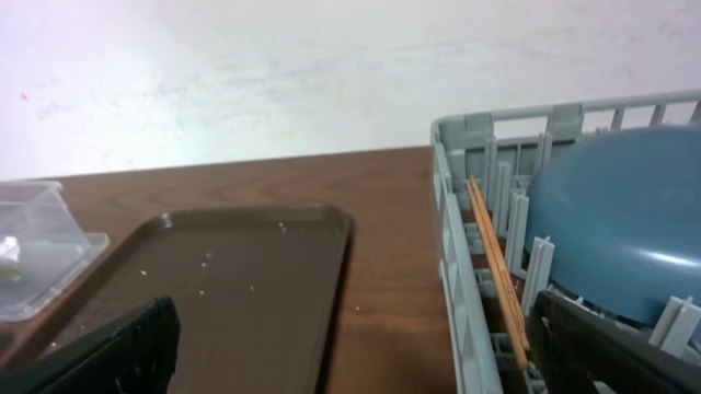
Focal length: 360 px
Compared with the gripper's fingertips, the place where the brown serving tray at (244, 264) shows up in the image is higher.
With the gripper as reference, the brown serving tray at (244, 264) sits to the left.
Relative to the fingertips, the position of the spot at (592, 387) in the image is lower.
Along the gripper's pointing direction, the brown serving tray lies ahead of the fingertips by 261 millimetres.
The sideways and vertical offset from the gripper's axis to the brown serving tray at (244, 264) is 118 millimetres left and 167 millimetres down.
